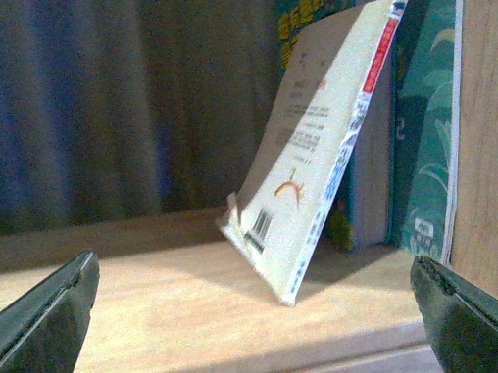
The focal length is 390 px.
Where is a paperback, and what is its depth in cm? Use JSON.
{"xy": [323, 155], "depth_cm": 26.0}
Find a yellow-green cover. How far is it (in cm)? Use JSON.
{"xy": [317, 12], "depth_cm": 34.4}
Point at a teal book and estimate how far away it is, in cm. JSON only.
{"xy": [423, 121], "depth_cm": 28.2}
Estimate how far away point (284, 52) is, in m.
0.426
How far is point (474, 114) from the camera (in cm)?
23.5
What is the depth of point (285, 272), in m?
0.262
